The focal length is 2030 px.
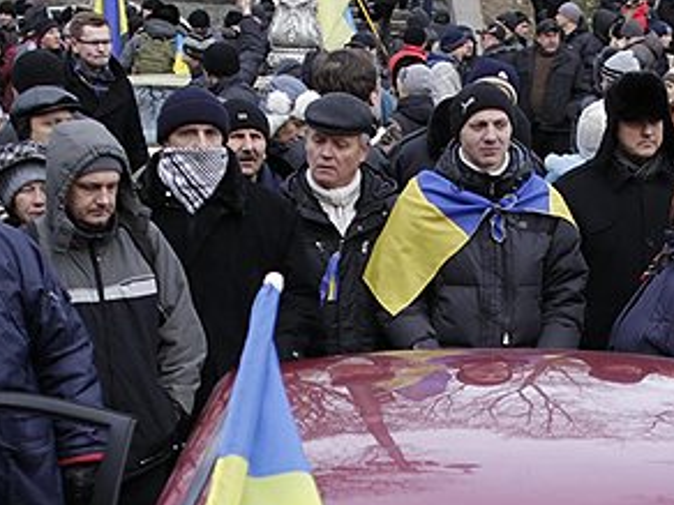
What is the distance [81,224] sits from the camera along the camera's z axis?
6642 millimetres

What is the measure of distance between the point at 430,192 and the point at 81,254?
115 centimetres

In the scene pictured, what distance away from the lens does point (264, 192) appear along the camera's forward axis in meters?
7.70

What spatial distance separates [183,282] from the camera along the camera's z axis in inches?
271

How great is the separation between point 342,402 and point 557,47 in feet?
33.7

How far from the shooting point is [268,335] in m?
3.51

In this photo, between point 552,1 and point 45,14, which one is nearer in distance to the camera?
point 45,14

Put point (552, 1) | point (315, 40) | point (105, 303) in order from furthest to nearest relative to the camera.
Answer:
point (552, 1) > point (315, 40) > point (105, 303)

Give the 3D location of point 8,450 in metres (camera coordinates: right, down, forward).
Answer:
(-0.91, 0.56, 5.78)

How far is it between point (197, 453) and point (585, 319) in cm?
330

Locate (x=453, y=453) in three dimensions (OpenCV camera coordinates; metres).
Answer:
(0.22, 0.39, 3.89)

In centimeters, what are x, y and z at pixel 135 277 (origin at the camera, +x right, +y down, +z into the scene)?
(-65, 9, 669)

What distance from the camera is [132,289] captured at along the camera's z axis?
263 inches

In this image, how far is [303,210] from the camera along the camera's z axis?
25.2 ft

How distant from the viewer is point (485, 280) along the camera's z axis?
6762mm

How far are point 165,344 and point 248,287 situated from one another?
832 mm

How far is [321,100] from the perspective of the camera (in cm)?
773

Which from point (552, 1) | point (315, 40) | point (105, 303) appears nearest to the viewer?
point (105, 303)

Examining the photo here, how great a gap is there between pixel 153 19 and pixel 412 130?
496 centimetres

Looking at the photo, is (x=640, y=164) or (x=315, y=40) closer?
(x=640, y=164)

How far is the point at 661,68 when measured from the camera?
44.4 ft

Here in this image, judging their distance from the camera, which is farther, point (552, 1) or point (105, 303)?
point (552, 1)

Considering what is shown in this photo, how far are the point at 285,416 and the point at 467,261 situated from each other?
3392 millimetres
